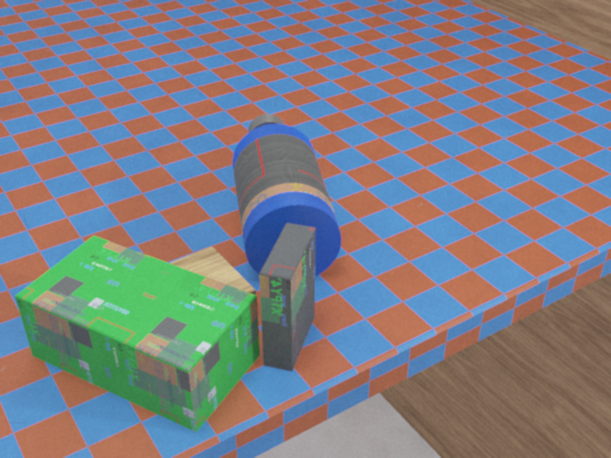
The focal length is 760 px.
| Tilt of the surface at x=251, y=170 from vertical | 48° |
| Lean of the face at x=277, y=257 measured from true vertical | 90° |
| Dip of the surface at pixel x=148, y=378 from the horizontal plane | 90° |
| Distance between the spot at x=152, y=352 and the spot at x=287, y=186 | 0.146 m |
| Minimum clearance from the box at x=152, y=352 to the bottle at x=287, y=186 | 0.048 m |
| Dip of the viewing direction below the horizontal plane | 36° |
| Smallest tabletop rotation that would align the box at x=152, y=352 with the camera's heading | 61° |
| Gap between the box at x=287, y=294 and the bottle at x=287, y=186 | 0.028 m |
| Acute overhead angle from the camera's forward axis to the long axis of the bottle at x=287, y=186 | 9° |
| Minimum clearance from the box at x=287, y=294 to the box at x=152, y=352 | 0.005 m |
